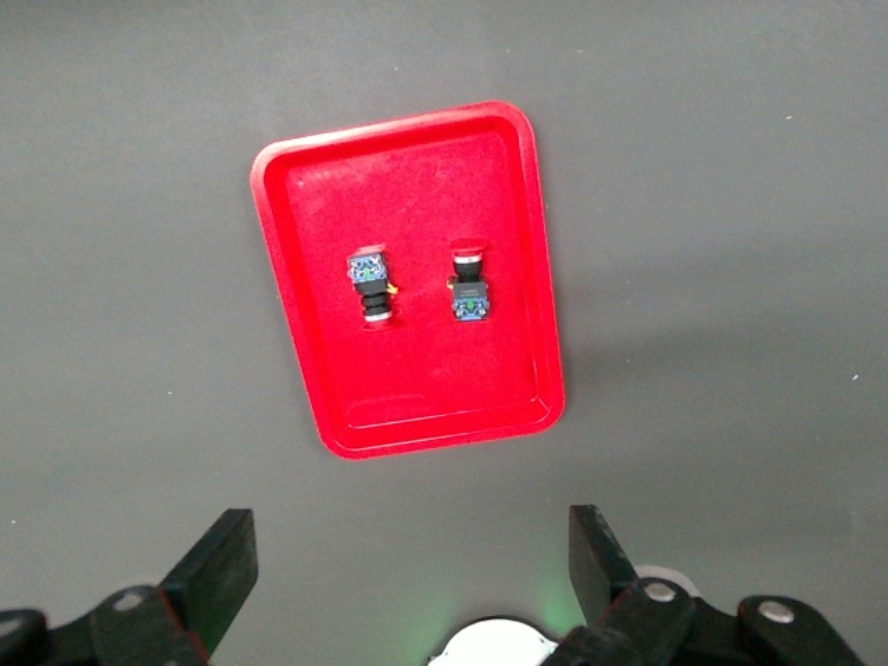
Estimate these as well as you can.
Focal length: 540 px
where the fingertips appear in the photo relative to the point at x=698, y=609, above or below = above
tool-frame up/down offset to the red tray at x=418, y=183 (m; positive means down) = -0.181
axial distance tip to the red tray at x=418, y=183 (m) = 0.375
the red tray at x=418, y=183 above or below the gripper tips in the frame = above
